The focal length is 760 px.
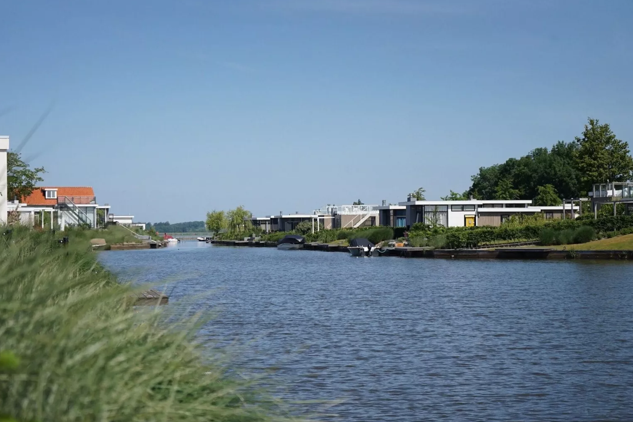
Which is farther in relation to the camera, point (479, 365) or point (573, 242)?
point (573, 242)

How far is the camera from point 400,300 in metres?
23.4

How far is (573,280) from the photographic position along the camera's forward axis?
29.6 m

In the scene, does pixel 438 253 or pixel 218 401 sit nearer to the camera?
pixel 218 401

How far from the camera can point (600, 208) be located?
57.8m

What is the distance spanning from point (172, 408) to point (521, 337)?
12473mm

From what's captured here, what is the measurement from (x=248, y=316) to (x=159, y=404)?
1499 cm

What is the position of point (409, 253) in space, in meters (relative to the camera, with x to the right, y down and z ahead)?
(6.58, 3.03, 53.32)

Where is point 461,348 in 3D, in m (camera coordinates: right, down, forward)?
(2.71, 2.57, 14.11)

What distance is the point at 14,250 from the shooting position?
4.25 meters

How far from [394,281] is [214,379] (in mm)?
26912

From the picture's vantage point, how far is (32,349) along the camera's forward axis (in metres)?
3.42

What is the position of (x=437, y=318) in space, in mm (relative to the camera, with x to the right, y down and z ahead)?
(3019, 2681, 18890)

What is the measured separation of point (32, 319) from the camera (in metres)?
3.57

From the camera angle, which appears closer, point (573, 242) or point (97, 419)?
point (97, 419)

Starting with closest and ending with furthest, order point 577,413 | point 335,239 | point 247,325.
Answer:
1. point 577,413
2. point 247,325
3. point 335,239

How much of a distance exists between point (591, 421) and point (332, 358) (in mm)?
4831

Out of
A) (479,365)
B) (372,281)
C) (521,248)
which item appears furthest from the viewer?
(521,248)

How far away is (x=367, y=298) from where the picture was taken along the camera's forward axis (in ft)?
79.9

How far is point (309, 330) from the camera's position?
16.5 metres

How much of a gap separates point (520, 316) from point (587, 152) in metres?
46.3

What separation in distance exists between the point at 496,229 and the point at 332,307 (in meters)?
32.3

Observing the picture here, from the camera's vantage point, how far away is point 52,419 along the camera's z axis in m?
3.22
